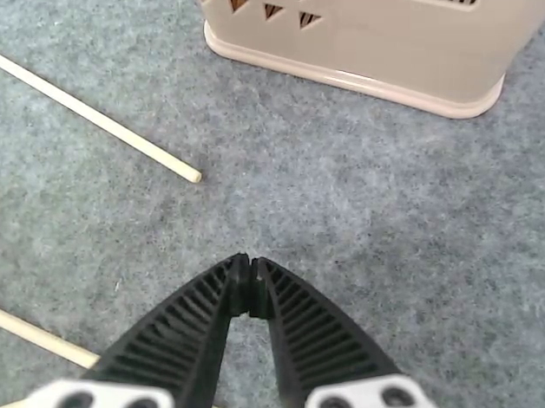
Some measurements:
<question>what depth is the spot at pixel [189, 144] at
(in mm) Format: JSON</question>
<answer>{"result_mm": 185}</answer>
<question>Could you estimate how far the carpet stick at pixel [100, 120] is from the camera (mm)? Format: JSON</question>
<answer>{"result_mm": 193}</answer>
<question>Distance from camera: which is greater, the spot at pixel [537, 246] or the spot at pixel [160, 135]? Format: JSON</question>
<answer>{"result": "spot at pixel [160, 135]"}</answer>
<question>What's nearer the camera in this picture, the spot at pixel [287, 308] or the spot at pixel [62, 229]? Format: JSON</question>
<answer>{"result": "spot at pixel [287, 308]"}</answer>
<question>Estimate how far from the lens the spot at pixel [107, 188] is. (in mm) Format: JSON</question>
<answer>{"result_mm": 182}</answer>
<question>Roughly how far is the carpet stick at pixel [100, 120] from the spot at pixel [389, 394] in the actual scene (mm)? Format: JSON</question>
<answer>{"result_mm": 178}</answer>
